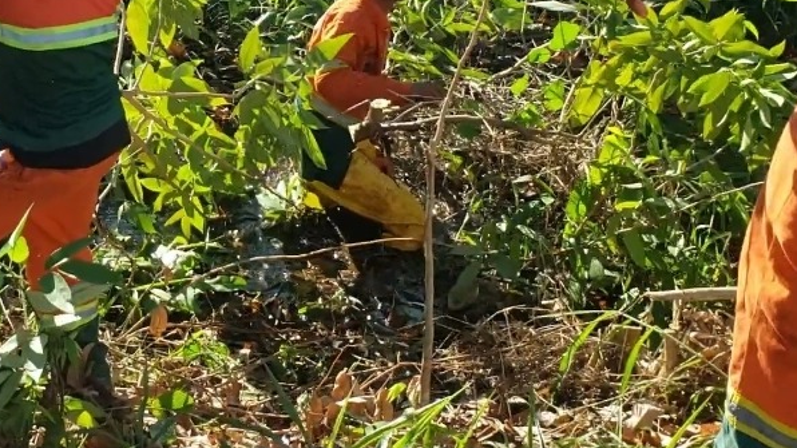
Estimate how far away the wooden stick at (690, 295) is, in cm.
257.6
